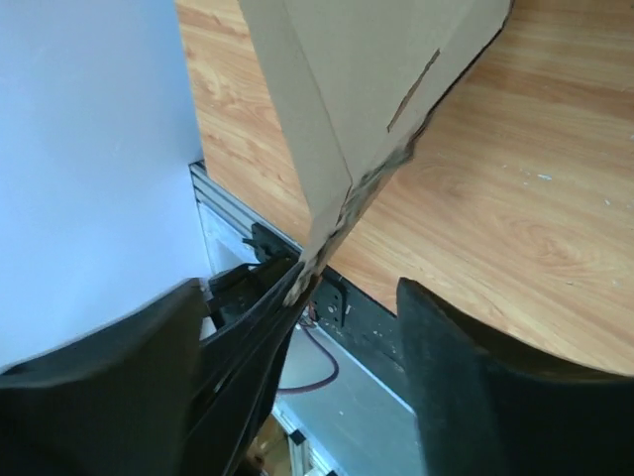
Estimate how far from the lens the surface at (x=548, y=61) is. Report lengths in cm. Around 24.7 cm.
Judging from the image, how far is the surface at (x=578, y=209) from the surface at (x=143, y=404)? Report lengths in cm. Roughly 27.5 cm.
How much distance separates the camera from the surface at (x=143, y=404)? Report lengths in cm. Close to 8.6 cm.
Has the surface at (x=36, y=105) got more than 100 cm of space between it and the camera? Nope
